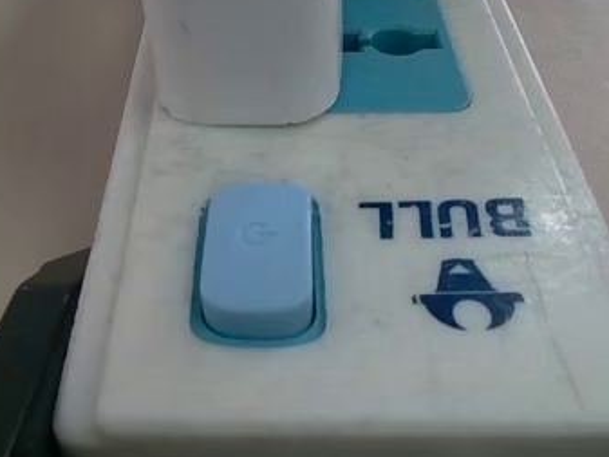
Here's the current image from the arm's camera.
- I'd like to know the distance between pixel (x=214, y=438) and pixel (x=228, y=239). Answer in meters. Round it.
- 0.02 m
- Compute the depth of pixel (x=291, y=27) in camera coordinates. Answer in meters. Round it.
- 0.08 m
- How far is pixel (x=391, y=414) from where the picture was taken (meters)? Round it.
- 0.06 m
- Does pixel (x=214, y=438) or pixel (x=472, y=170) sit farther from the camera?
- pixel (x=472, y=170)
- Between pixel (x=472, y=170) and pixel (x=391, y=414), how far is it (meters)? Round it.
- 0.03 m
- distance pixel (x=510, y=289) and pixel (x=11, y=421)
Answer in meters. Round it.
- 0.05 m
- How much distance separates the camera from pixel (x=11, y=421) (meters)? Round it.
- 0.06 m
